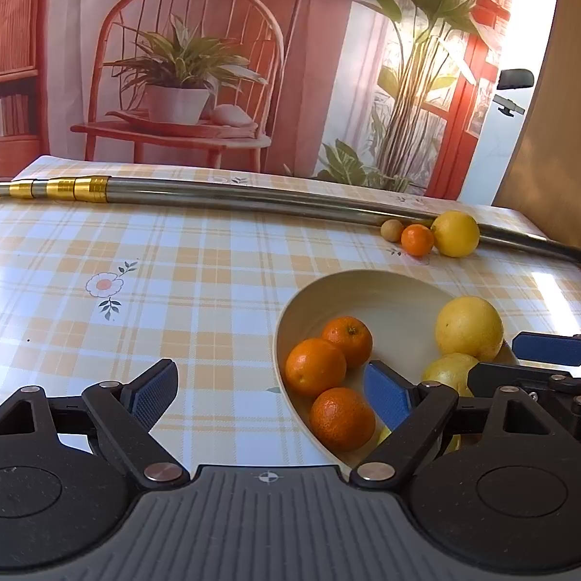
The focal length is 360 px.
If a torch held at the camera lights two identical objects, which ends up lit more weakly, the lemon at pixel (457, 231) or the orange at pixel (314, 368)?
=> the lemon
Would pushing the lemon to the right, as seen from the camera, move it toward the orange at pixel (314, 368)?
=> no
Compared with the spot now at the image centre, does the lemon slip out of the picture later or earlier when the camera turns left?
=> earlier
Which side should I shove the cream plate at pixel (397, 307) from, right or left, so it slides out of the frame across the closer side edge?
=> left
In a camera frame with z pointing forward, is the z-offset from the orange at pixel (314, 368) to the lemon positive or negative?
=> positive
